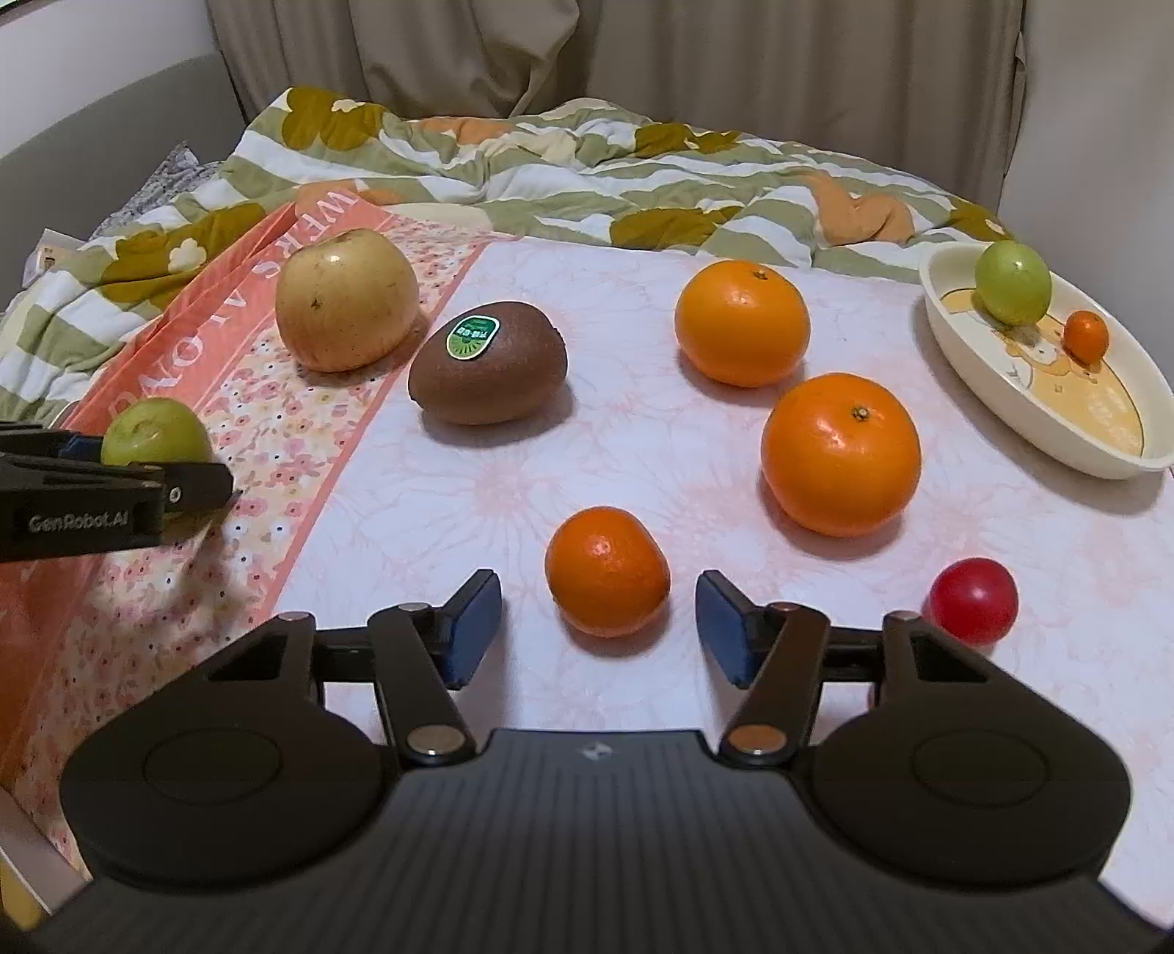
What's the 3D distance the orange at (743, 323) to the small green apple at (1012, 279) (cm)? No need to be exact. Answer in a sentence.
Between the orange at (743, 323) and the small green apple at (1012, 279), the distance is 20 centimetres.
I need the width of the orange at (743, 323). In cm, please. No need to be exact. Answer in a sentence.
A gripper closing on the orange at (743, 323) needs an opening of about 6 centimetres.
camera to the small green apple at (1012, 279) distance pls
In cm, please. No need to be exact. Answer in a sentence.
The camera is separated from the small green apple at (1012, 279) by 25 centimetres.
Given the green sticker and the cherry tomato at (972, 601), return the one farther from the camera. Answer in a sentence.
Of the green sticker and the cherry tomato at (972, 601), the more distant from the viewpoint is the green sticker.
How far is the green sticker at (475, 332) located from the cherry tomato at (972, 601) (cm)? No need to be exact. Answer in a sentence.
The estimated distance from the cherry tomato at (972, 601) to the green sticker at (475, 332) is 20 centimetres.
